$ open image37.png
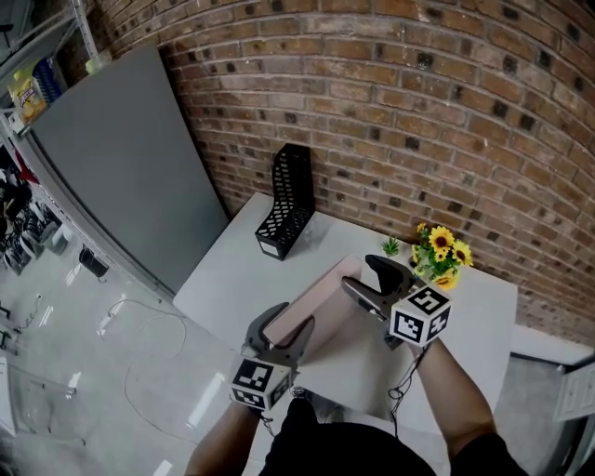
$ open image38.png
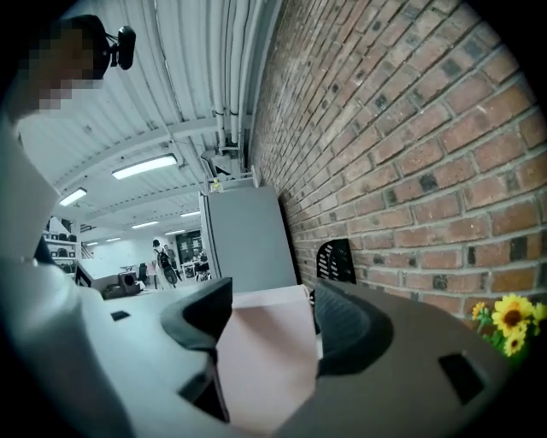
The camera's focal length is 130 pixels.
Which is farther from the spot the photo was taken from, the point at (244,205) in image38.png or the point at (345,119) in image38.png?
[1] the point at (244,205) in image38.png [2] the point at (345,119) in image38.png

1

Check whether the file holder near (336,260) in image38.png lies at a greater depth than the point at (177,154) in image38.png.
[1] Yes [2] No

2

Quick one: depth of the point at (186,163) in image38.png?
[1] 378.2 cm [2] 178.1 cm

2

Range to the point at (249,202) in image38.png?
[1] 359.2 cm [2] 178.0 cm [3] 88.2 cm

3

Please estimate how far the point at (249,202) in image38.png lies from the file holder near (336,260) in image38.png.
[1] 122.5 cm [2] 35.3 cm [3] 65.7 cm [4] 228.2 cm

3

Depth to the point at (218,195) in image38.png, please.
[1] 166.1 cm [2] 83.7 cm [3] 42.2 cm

2

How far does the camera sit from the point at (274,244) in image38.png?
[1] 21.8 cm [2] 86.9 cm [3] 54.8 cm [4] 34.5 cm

2

